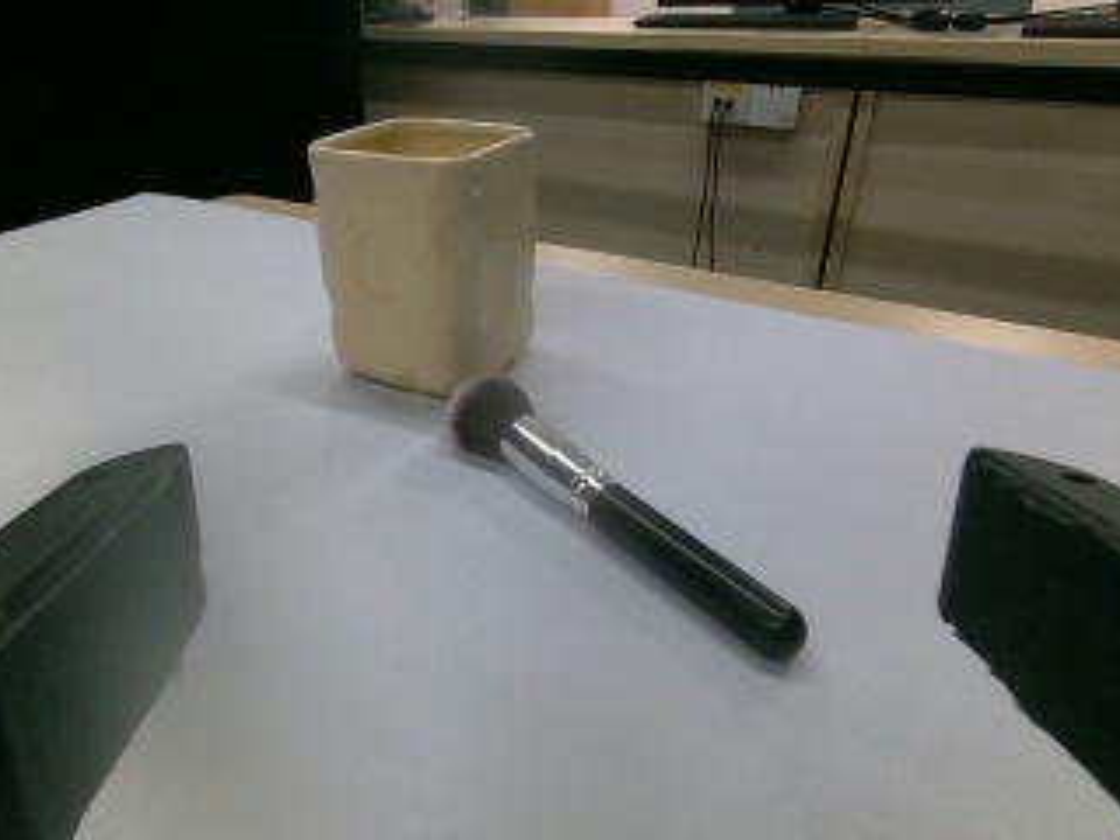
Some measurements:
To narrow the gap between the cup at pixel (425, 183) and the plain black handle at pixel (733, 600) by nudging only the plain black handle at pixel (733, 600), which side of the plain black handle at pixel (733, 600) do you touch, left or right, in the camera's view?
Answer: Right.
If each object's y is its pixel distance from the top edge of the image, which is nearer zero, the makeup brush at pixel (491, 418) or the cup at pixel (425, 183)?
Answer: The cup.
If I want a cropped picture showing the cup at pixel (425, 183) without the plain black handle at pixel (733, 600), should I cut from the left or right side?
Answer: Right.
